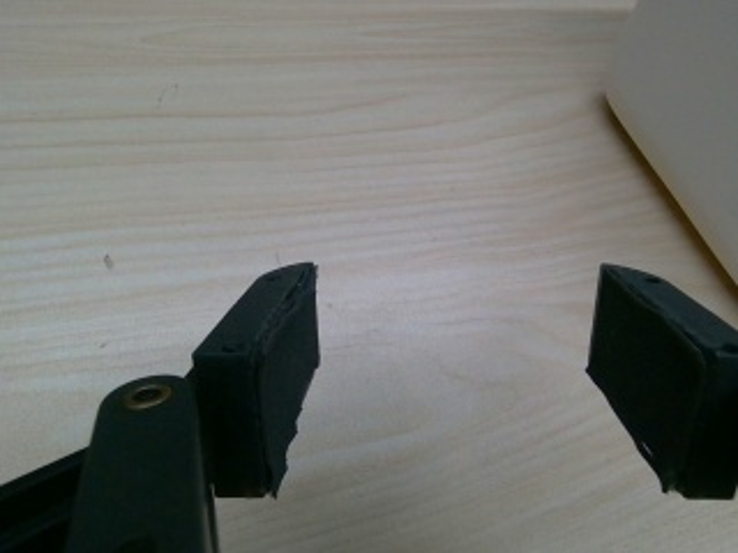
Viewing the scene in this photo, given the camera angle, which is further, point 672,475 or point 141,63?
point 141,63

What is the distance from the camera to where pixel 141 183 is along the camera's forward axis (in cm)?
18.3

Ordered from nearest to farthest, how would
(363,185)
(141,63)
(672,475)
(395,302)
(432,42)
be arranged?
(672,475), (395,302), (363,185), (141,63), (432,42)

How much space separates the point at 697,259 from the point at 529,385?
0.325 feet

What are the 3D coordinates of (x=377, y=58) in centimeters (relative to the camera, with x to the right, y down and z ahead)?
(0.4, -10.4, 23.8)

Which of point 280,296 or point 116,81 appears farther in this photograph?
point 116,81

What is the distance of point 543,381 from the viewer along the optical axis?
15.5 centimetres

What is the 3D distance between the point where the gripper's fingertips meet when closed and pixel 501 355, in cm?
5.5

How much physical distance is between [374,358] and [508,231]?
75 millimetres

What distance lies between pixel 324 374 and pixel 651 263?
13.3 centimetres

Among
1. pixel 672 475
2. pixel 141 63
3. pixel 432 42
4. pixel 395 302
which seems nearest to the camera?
pixel 672 475

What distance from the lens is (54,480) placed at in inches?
2.54

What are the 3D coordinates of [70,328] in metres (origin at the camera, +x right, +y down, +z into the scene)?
(-0.085, 0.015, 0.151)

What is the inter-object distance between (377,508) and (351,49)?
7.95 inches

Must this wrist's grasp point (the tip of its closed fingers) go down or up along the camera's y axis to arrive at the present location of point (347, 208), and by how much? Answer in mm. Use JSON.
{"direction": "up", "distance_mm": 33}

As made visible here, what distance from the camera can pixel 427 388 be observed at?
150 mm

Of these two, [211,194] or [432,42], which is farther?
[432,42]

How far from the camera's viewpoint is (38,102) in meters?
0.200

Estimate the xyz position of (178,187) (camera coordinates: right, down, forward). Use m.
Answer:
(-0.067, -0.031, 0.184)

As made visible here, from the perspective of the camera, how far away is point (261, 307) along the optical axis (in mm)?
84

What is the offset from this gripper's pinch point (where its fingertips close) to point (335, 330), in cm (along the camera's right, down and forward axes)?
(-3.0, 0.9, 4.6)

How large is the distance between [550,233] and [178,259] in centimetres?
13.4

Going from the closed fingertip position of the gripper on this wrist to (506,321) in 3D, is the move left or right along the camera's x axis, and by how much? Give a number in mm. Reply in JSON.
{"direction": "right", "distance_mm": 26}

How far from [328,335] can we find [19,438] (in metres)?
0.082

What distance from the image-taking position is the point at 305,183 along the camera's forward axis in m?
0.191

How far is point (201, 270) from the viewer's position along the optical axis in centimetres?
16.6

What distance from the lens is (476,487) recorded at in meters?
0.135
